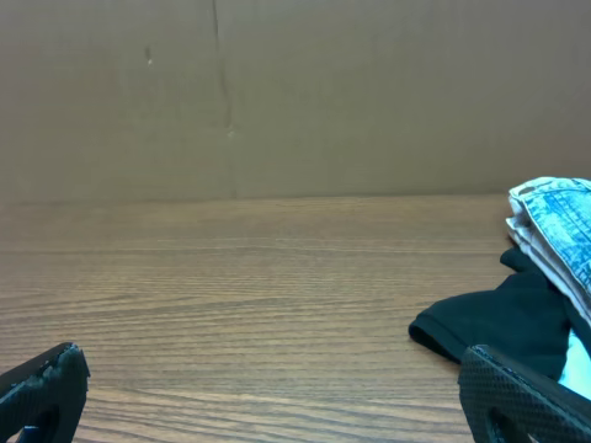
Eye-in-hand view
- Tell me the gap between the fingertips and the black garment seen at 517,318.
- 12.6 in
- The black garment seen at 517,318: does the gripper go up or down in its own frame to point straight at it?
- down
